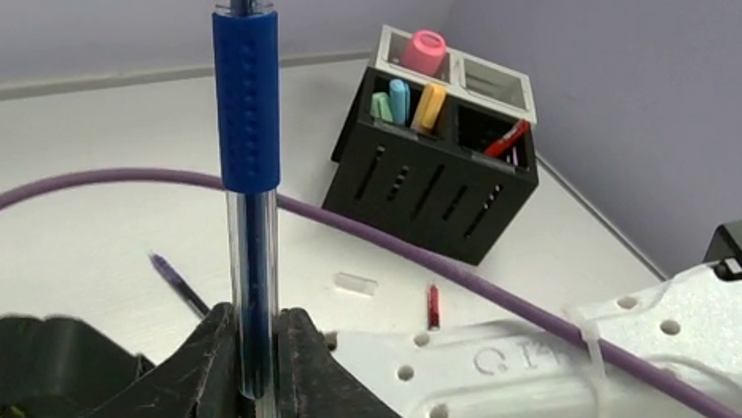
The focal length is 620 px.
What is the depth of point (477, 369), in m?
0.247
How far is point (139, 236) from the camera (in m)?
0.587
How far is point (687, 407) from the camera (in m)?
0.231
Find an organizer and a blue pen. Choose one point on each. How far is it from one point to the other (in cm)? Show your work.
Organizer: at (428, 189), depth ≈ 62.2 cm
Blue pen: at (243, 15), depth ≈ 9.3 cm
Offset in the image plane ≈ 15.1 cm
Depth offset = 62.2 - 9.3 = 52.9 cm
Total distance = √(offset in the image plane² + depth offset²) = √(15.1² + 52.9²) = 55.0 cm
